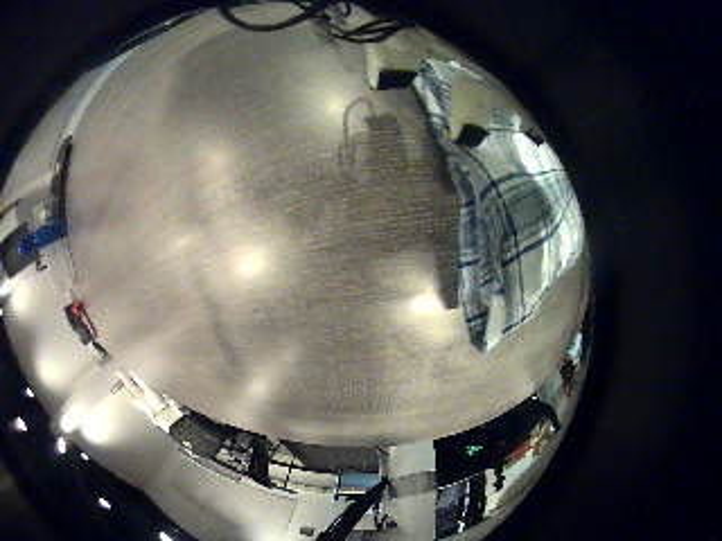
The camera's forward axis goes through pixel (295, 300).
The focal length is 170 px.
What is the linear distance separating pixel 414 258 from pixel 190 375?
10.91 inches

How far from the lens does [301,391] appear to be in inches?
5.78

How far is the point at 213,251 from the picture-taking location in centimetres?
10.5

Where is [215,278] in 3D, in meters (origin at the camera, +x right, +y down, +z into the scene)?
(-0.056, -0.016, 0.114)

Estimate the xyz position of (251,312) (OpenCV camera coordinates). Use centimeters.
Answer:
(-3.0, 0.9, 11.9)

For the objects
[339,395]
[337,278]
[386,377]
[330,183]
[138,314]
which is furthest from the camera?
[138,314]

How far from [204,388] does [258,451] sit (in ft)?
4.70

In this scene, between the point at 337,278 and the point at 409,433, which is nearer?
the point at 337,278

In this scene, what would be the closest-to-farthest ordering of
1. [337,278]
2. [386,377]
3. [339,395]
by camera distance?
[337,278]
[386,377]
[339,395]

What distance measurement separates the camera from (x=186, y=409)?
2.724ft

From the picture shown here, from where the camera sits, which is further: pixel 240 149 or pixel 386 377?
pixel 386 377

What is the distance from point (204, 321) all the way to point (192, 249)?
0.210ft

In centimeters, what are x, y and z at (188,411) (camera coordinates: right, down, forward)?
(-65.9, 70.1, 82.8)

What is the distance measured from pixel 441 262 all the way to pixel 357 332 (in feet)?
0.21

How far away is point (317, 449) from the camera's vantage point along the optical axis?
200.3cm

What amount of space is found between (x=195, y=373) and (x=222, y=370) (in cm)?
6.2

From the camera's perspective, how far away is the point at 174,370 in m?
0.22

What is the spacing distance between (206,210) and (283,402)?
0.19 metres

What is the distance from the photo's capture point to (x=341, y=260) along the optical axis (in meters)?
0.09

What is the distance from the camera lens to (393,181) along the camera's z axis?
6.2 cm

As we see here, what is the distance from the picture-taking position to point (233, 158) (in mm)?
75

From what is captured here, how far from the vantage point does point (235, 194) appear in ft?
0.28

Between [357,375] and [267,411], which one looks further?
[267,411]
